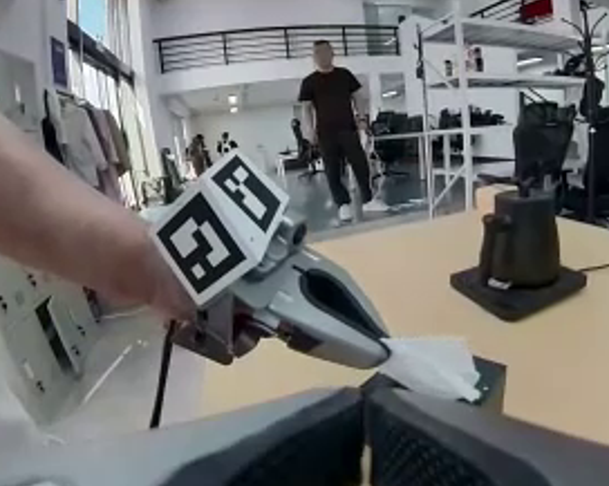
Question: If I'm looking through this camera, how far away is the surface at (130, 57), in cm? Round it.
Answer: 586 centimeters from the camera.

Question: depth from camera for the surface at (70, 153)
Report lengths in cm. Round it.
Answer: Looks like 242 centimeters.

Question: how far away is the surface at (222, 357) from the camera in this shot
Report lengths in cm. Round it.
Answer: It's about 29 centimeters away.

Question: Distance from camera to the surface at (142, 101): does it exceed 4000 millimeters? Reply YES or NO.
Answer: YES

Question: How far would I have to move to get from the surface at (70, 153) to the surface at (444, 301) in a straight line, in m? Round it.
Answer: The distance is about 2.91 meters.

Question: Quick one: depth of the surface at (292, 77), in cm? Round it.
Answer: 685 centimeters, roughly.

